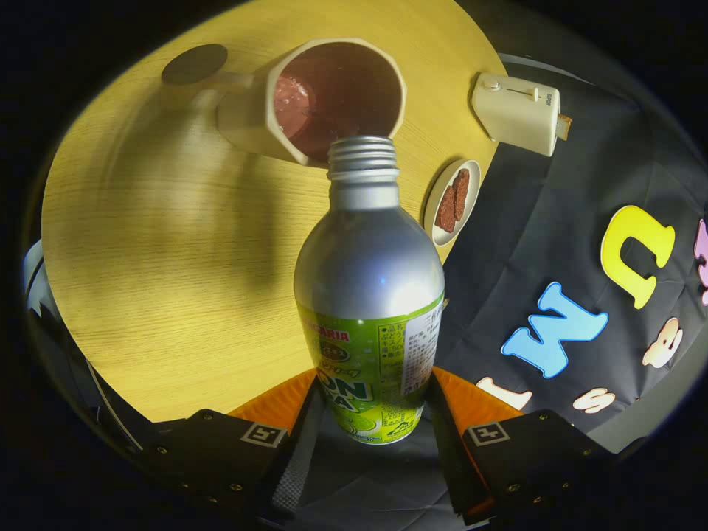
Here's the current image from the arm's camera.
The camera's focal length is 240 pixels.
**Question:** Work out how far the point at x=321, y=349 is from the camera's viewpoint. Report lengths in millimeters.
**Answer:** 94 mm.

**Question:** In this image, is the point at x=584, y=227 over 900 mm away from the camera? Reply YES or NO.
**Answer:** NO.

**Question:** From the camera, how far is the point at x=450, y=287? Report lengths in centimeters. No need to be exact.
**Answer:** 73 cm.

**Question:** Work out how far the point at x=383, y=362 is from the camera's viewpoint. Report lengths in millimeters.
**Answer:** 86 mm.

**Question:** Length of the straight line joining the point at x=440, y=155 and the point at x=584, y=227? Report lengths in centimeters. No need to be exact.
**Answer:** 52 cm.

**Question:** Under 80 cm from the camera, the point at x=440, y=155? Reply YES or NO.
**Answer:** YES.

